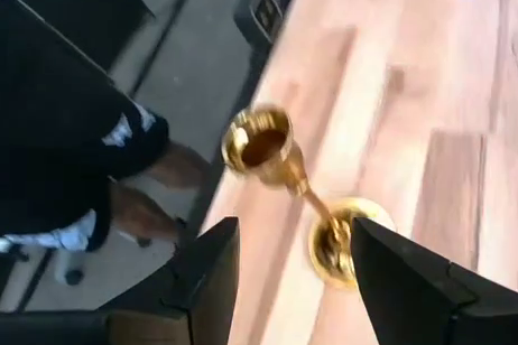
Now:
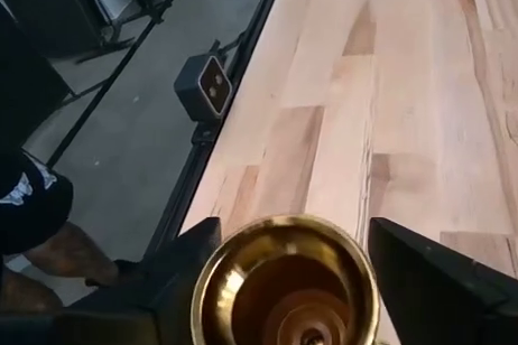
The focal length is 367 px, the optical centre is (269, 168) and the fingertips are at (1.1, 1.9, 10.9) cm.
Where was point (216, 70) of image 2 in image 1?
[268, 0]
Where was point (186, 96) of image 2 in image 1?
[243, 24]
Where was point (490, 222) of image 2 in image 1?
[472, 121]
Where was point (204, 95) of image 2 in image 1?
[257, 24]
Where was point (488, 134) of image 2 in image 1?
[493, 48]
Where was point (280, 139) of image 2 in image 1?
[318, 59]
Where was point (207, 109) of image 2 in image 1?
[261, 34]
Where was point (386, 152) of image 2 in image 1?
[402, 67]
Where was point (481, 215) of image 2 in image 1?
[467, 116]
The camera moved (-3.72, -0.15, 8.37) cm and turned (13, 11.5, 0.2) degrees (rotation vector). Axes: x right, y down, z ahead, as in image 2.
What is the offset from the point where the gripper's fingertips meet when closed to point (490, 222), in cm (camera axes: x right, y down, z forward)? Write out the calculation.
Same point in image 1: (472, 121)
Lens distortion: small
With the camera's turn undone = (472, 121) rotated by (-13, -11.5, -0.2) degrees = (384, 205)
Parallax in x = 384 - 490 = -106 px
Pixels from centre = 384 - 269 = 115 px
Depth = (focal length * move right - pixels from centre * move ahead) / parallax = (367 * (-3.72) - 115 * 8.37) / (-106) = (-1365.24 - 962.55) / (-106) = -2327.79 / (-106) = 22.0 cm
Right of the camera ~ 13.4 cm
Down from the camera ~ 3.3 cm
Offset = (right, down, depth) - fingertips = (13.4, 3.3, 22.0) - (1.1, 1.9, 10.9) = (12.3, 1.4, 11.1) cm
If I closed now, would that point be between the fingertips? no
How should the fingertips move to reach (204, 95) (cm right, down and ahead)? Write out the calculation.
Same point in image 1: (257, 24)
Lens distortion: small
With the camera's turn undone = (257, 24) rotated by (-13, -11.5, -0.2) degrees = (184, 112)
Parallax in x = 184 - 204 = -20 px
Pixels from centre = 184 - 269 = -85 px
Depth = (focal length * move right - pixels from centre * move ahead) / parallax = (367 * (-3.72) - (-85) * 8.37) / (-20) = (-1365.24 - (-711.45)) / (-20) = -653.79 / (-20) = 32.7 cm
Right of the camera = (x - centre x) * depth / focal length = (204 - 269) * 32.7 / 367 = -5.8 cm
Down from the camera = (y - centre y) * depth / focal length = (95 - 168) * 32.7 / 367 = -6.5 cm
Offset = (right, down, depth) - fingertips = (-5.8, -6.5, 32.7) - (1.1, 1.9, 10.9) = (-6.9, -8.4, 21.8) cm
If I closed now, would that point be between the fingertips? no
